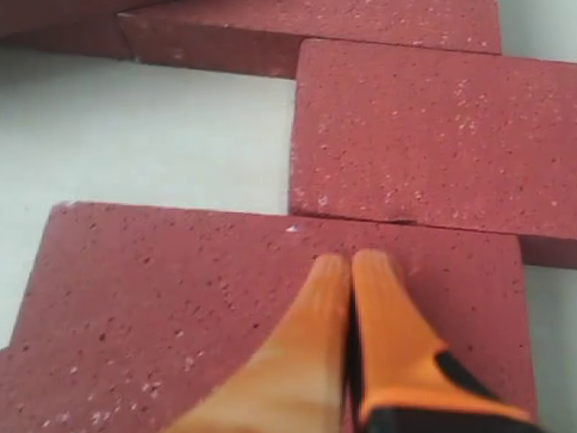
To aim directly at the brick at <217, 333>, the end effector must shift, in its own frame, down.
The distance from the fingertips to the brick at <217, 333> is 17.7 cm.
